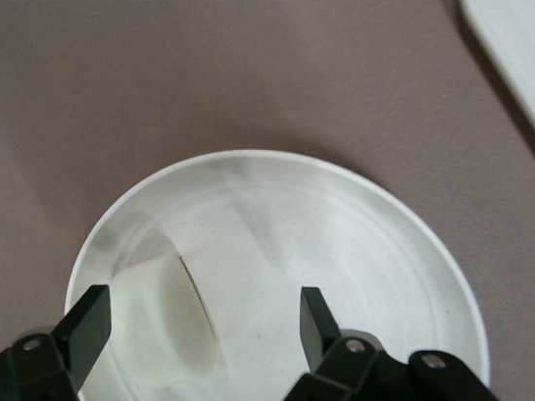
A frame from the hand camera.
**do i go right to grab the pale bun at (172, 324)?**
No

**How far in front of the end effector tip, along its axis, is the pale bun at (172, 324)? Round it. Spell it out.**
Three centimetres

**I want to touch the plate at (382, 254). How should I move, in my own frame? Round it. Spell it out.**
Right: eight centimetres, then up: two centimetres, then forward: two centimetres

